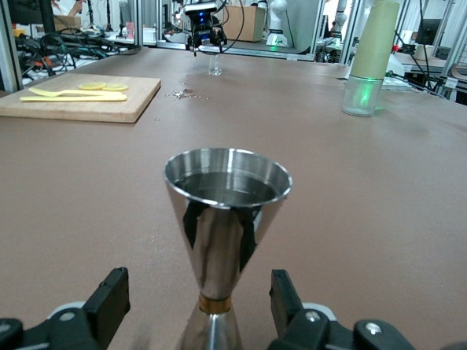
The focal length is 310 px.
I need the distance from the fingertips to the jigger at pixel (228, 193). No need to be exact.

66 mm

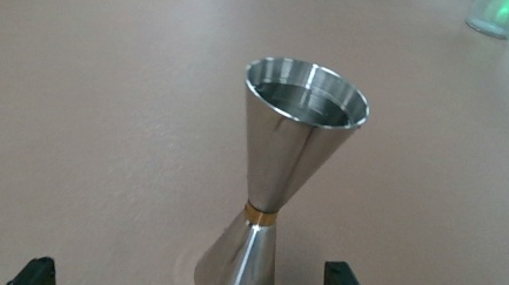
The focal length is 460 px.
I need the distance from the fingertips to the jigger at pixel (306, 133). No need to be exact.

65 mm

